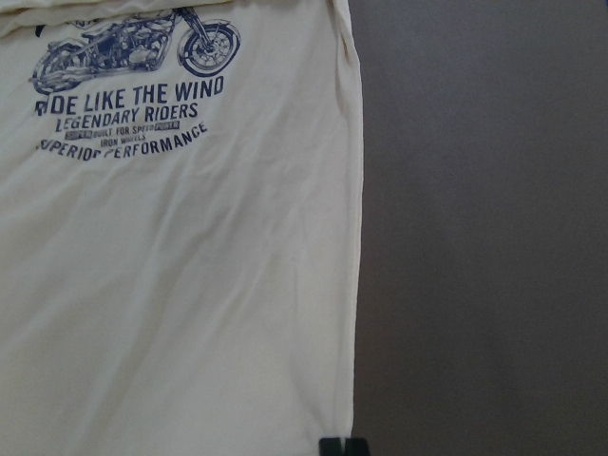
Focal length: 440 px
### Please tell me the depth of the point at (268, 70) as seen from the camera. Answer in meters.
Around 0.352 m.

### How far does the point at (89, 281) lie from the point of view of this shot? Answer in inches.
About 12.2 in from the camera.

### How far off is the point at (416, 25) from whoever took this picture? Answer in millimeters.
It's about 346 mm away.

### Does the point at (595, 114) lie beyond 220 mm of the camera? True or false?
True

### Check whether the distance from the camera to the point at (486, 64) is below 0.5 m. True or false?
True

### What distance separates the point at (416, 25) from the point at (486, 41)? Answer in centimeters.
About 5.5 cm, straight-line.

